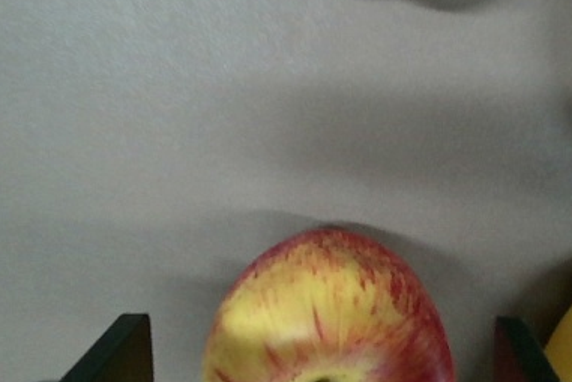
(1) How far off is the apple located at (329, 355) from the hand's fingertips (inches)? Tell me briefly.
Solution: Close to 0.7 in.
